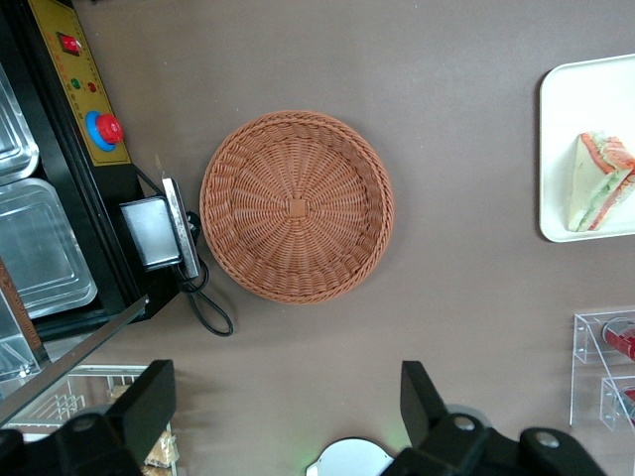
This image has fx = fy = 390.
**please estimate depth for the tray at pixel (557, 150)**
580 millimeters.

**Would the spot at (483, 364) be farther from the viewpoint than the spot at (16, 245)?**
Yes.

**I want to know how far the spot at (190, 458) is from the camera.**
770 millimeters.

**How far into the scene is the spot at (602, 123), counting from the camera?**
568 millimeters.

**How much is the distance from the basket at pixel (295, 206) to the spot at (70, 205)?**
308 millimeters.

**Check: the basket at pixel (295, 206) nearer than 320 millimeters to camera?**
No.

